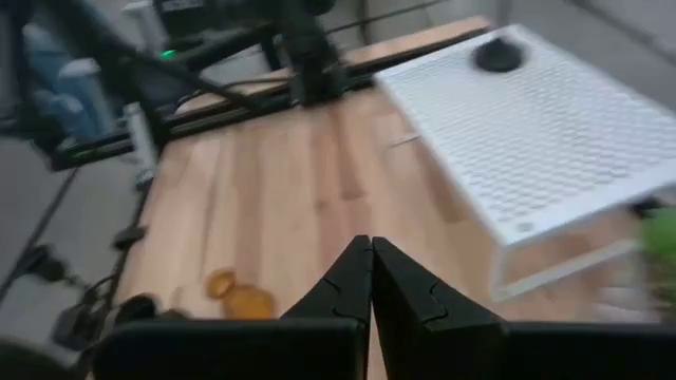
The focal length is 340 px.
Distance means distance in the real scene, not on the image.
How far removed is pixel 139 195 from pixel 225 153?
18.1cm

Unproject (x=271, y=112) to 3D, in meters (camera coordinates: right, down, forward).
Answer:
(-0.145, -0.173, 0.743)

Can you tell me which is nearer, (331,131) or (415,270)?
(415,270)

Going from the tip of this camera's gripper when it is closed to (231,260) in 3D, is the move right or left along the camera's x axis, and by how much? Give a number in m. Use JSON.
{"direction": "left", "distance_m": 0.171}

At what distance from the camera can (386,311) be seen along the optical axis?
3.18 inches

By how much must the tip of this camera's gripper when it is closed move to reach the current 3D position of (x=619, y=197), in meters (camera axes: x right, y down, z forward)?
(0.230, -0.014, 0.181)

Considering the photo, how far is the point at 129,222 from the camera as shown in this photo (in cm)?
61.7

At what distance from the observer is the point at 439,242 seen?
454mm

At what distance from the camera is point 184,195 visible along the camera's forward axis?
63.1 centimetres

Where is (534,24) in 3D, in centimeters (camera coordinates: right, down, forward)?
(134.7, -115.0, 233.0)

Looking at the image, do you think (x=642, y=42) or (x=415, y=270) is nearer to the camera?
(x=415, y=270)

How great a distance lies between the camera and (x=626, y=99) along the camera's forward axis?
0.36m

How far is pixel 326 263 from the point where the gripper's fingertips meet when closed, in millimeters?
373

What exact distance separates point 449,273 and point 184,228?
1.408 feet

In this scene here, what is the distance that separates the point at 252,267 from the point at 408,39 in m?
0.64

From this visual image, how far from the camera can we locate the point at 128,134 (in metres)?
0.79

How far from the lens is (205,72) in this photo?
0.95 m

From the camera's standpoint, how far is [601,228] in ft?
1.37

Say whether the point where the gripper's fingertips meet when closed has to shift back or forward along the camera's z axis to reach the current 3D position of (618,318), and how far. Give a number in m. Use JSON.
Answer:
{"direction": "forward", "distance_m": 0.162}

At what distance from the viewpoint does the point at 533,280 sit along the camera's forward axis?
1.293 ft

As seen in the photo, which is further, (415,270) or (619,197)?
(619,197)

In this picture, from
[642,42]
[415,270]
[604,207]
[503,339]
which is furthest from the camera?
[642,42]

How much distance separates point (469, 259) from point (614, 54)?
226.9 centimetres

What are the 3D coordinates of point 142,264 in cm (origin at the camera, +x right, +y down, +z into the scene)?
(-31.5, 11.6, 54.5)

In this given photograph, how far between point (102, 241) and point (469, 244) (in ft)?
1.99

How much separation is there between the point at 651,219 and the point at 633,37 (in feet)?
8.20

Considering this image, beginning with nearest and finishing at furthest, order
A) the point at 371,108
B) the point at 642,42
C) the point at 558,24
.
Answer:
the point at 371,108 → the point at 642,42 → the point at 558,24
